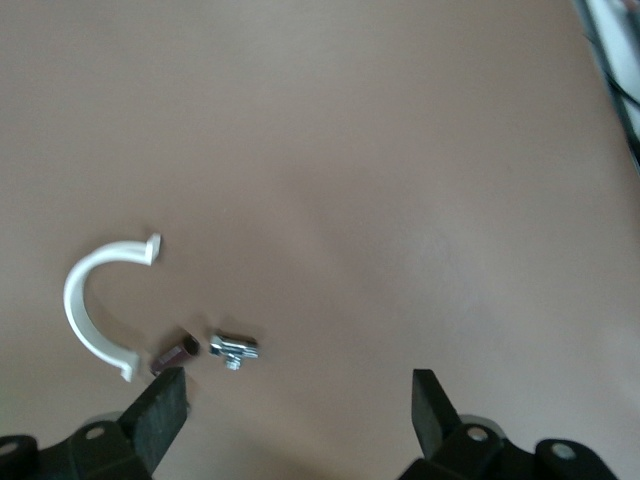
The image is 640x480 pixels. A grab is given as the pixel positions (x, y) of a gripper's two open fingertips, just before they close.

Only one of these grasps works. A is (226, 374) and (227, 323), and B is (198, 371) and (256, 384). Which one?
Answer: A

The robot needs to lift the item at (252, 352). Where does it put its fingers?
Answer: [[204, 340], [265, 351]]

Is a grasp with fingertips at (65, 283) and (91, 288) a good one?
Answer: Yes

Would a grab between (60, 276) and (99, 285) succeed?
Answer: Yes

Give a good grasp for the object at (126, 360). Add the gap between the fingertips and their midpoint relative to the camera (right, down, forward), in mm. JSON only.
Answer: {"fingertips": [[54, 275], [105, 286]], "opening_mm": 60, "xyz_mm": [-294, 44, 465]}

